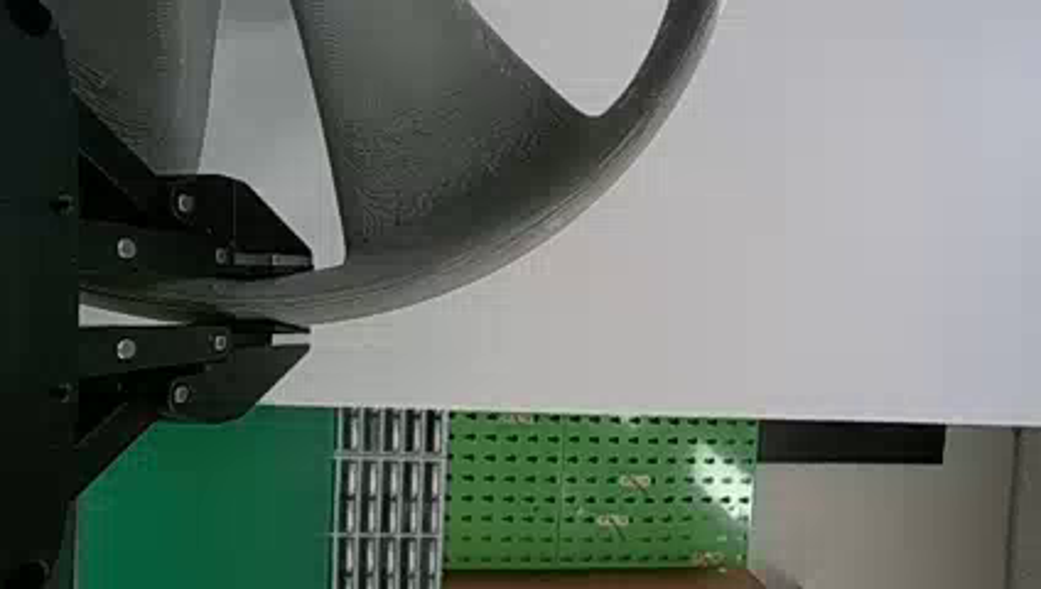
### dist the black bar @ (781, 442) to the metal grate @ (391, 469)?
roughly 102.3cm

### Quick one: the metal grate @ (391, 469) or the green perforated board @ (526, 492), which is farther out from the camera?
the green perforated board

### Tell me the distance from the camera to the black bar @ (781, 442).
roughly 141.8cm

